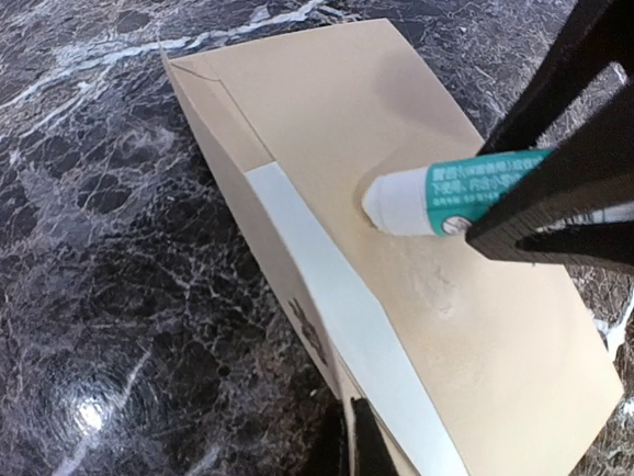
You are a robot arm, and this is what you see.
Which side edge of the frame is the teal-labelled glue stick at pixel (439, 199) closest to: left or right?
A: left B: right
Answer:
B
After flipping this image so left swaps with right, is the teal-labelled glue stick at pixel (439, 199) on the left or right?
A: right B: left
Answer:
B
